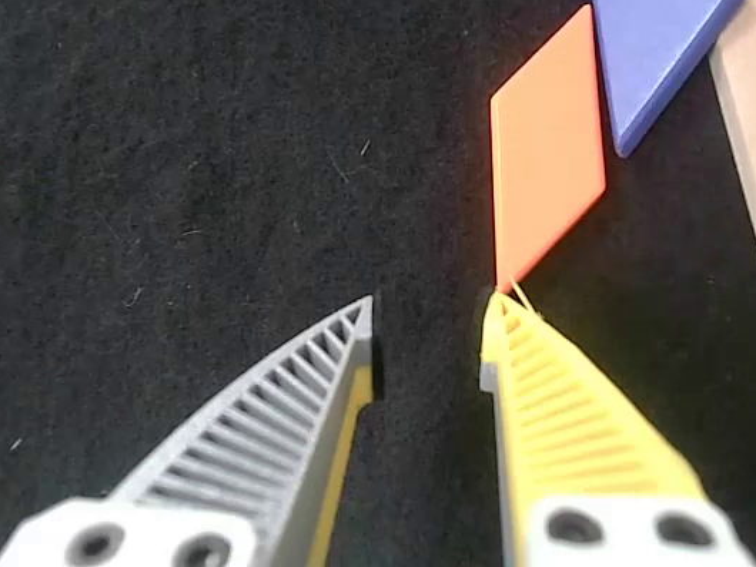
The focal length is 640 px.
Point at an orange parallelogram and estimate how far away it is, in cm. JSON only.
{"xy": [545, 155], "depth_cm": 15.1}
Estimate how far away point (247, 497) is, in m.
0.081
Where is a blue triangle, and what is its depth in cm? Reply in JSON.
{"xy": [651, 26], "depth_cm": 15.4}
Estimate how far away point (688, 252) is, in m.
0.145
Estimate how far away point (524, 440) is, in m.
0.094
